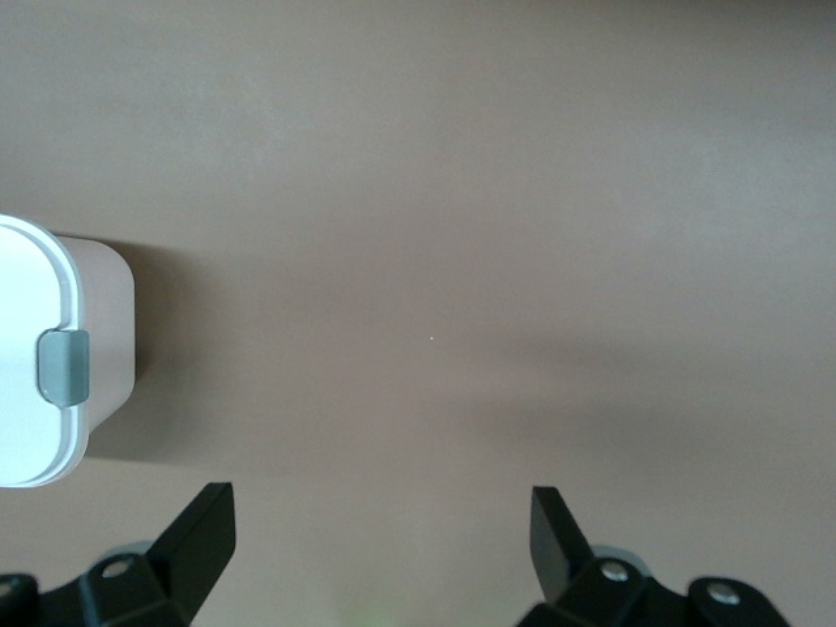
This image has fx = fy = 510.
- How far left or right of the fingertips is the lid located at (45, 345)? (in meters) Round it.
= 0.30 to the left
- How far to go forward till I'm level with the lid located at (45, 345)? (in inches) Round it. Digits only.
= 10
